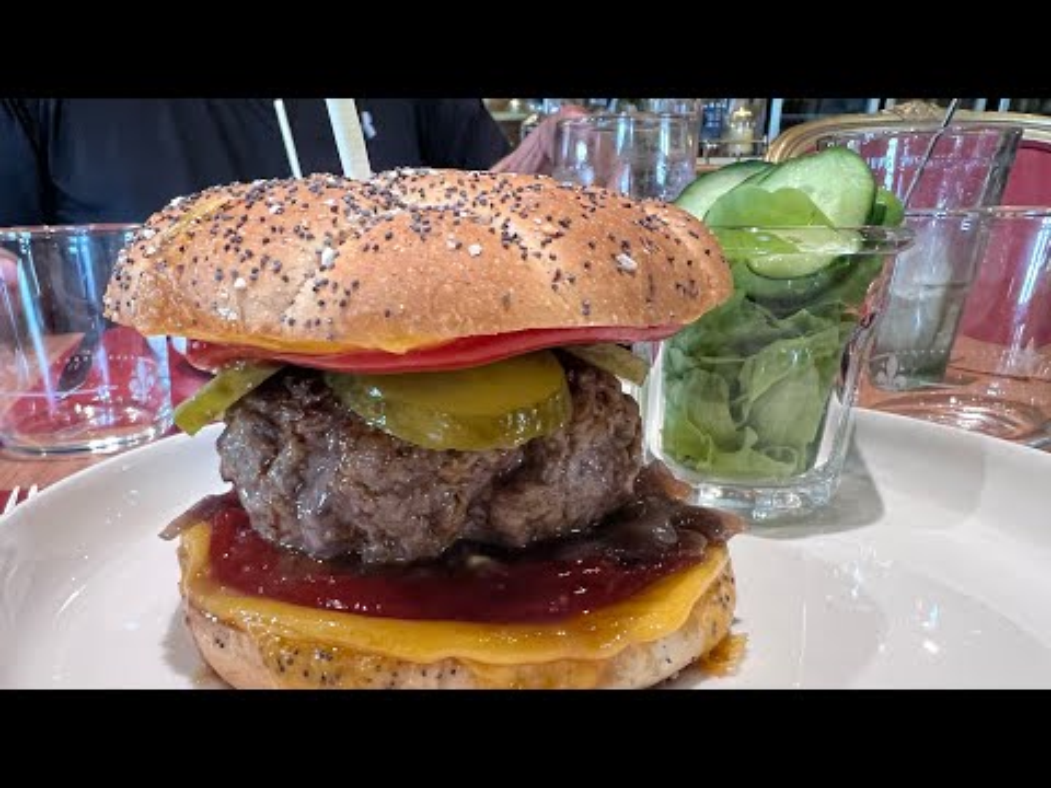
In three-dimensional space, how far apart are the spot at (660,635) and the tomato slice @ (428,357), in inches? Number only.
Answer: 3
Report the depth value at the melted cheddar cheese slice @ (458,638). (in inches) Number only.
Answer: 9
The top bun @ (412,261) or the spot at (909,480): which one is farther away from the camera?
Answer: spot at (909,480)
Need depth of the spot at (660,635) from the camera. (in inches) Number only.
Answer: 9
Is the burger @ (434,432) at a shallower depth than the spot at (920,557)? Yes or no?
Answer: yes
